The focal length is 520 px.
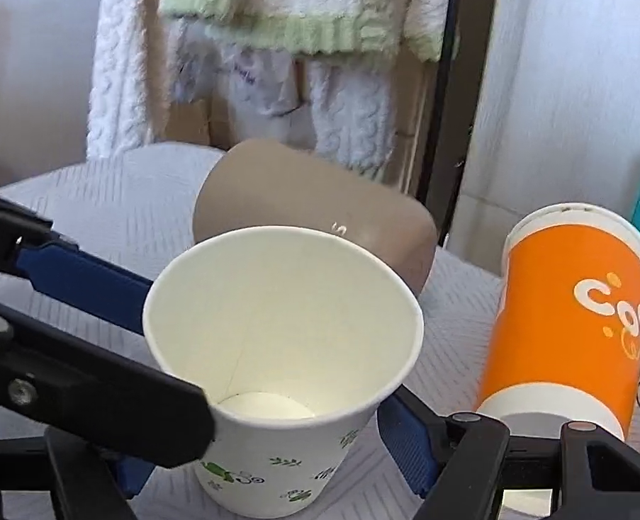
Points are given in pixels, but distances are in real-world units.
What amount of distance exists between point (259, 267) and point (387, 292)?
0.04 m

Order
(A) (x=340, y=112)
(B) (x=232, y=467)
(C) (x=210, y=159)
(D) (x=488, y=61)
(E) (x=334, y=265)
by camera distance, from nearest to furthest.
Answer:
1. (B) (x=232, y=467)
2. (E) (x=334, y=265)
3. (C) (x=210, y=159)
4. (D) (x=488, y=61)
5. (A) (x=340, y=112)

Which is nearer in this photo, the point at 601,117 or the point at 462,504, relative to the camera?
the point at 462,504

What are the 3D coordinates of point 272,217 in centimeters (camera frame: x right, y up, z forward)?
(-2.1, 1.9, 23.7)

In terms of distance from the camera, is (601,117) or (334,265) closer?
(334,265)

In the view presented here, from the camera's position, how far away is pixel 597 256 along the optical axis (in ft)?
0.71

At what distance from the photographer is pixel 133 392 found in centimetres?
8.9

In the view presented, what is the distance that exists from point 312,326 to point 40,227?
101 millimetres

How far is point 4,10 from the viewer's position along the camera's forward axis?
106.5 cm

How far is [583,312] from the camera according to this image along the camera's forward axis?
18.9cm

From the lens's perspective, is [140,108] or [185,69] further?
[185,69]

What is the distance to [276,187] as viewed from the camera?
243 millimetres

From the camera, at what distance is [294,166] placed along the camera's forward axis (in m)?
0.25

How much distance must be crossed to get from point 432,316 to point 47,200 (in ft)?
0.91

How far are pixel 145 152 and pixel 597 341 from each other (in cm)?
38.9

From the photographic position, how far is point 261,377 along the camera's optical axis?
170mm

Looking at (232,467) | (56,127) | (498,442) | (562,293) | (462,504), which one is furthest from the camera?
(56,127)

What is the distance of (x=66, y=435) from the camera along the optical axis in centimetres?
8.5

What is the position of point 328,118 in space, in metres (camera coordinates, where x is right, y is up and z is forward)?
(0.020, 0.288, 1.053)

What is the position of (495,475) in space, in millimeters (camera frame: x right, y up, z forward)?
(29, -35, 78)

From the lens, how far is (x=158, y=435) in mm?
91

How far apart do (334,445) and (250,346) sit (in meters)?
0.05

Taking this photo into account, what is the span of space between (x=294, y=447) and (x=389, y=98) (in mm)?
993
